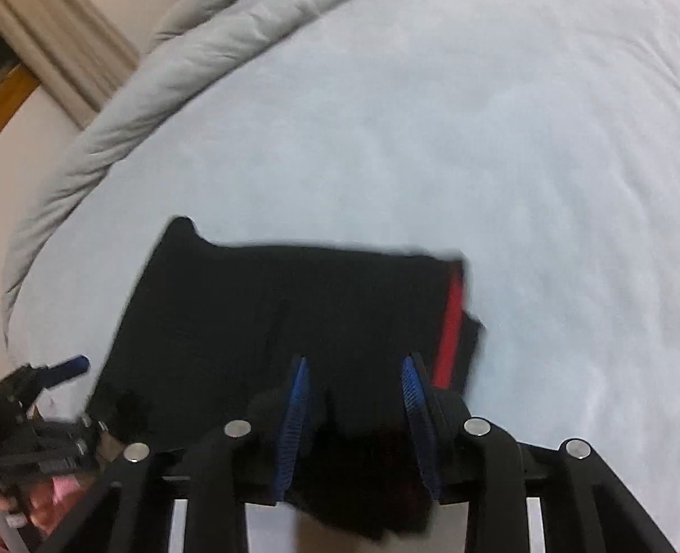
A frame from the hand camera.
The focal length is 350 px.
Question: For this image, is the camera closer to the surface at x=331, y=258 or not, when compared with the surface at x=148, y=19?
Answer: Yes

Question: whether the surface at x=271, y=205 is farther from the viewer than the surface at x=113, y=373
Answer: Yes

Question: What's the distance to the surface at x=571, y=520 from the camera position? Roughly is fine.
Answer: 2 inches

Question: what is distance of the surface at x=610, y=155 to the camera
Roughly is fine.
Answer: 10 inches

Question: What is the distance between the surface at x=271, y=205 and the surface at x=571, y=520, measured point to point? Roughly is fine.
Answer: 15 inches

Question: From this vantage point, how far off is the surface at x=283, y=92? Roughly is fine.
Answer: 21 inches

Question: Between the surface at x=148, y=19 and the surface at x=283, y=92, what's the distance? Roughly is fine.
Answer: 60 inches

